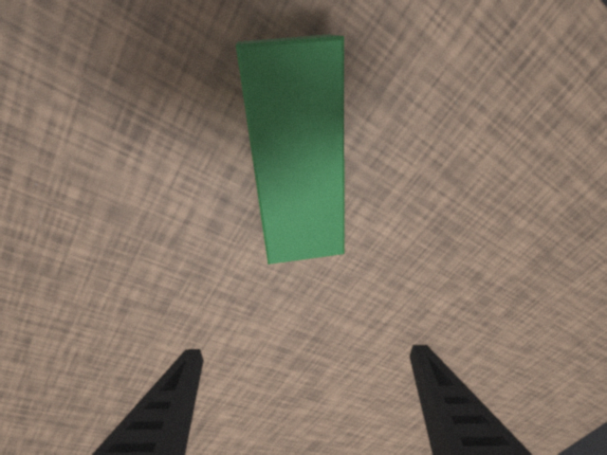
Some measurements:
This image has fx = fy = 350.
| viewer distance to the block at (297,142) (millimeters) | 173 |
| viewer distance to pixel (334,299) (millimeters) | 277 |
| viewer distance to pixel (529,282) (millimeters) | 299 |
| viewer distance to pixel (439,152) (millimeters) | 225 |
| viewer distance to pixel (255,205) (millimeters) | 226 |
